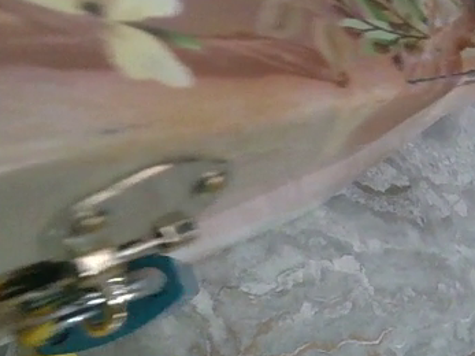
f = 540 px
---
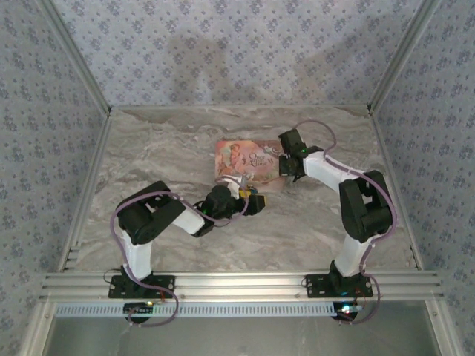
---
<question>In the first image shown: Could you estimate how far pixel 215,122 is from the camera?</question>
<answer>62 millimetres</answer>
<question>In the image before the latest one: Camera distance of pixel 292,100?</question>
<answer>72 millimetres</answer>
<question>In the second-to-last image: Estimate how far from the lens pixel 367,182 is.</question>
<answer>214 millimetres</answer>
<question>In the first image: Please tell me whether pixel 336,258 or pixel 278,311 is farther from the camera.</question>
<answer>pixel 336,258</answer>
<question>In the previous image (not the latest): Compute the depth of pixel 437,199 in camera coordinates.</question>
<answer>238 millimetres</answer>
